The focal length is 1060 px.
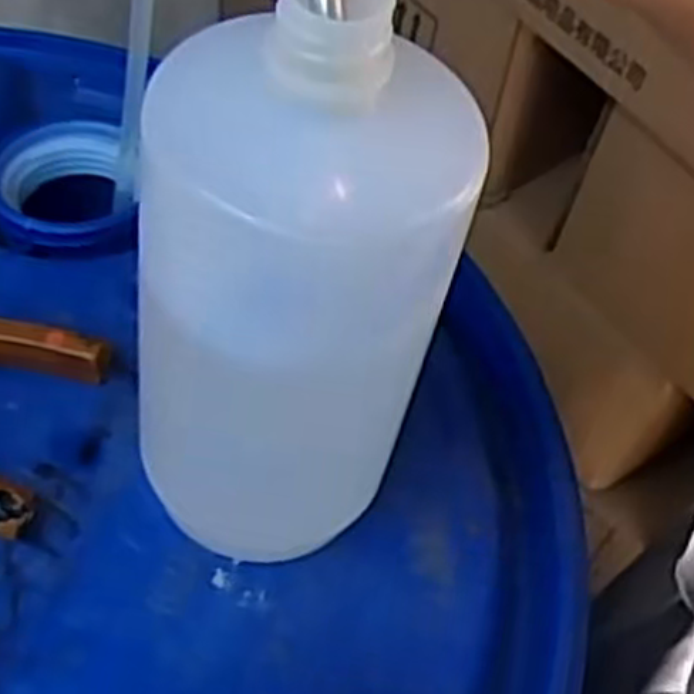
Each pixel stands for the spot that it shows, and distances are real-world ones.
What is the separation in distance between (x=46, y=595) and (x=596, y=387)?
0.824 meters

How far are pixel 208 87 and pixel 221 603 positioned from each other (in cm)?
18.6

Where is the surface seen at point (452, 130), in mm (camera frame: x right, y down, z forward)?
(27, -55, 278)

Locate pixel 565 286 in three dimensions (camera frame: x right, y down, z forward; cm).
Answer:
(21.9, -6.0, 109.4)

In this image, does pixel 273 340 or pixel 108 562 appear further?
pixel 108 562

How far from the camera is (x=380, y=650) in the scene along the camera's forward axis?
37.1 cm

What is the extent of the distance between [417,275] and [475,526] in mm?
169

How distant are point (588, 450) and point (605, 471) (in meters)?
0.058

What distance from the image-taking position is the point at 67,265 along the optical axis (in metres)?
0.469

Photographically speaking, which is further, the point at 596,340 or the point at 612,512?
the point at 612,512

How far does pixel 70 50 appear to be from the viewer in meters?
0.590

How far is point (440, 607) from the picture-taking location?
0.386 m

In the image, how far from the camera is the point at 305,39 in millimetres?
244

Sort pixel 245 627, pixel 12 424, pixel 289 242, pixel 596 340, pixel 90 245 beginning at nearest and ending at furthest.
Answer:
1. pixel 289 242
2. pixel 245 627
3. pixel 12 424
4. pixel 90 245
5. pixel 596 340

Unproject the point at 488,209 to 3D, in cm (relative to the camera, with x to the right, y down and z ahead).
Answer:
(14.9, -14.4, 114.7)

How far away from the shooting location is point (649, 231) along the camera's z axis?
1.095m

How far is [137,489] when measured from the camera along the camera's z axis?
38.8cm

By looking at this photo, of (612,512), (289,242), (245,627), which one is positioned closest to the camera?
(289,242)

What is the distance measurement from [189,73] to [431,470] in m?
0.200

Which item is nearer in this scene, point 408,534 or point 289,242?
point 289,242

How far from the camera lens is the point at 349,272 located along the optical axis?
0.844ft

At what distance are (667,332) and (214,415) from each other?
831 millimetres

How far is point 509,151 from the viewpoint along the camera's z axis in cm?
116.3
